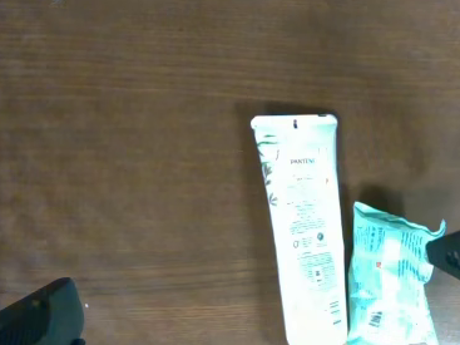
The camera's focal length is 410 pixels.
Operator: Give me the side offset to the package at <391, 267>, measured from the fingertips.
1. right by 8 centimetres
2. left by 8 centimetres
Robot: 1
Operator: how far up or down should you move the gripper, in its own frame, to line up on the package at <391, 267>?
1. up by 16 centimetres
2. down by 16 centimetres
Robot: 2
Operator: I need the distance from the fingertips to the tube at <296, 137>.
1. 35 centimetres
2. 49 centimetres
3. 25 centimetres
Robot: 3
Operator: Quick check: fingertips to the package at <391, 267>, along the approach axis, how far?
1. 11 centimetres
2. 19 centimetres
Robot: 2
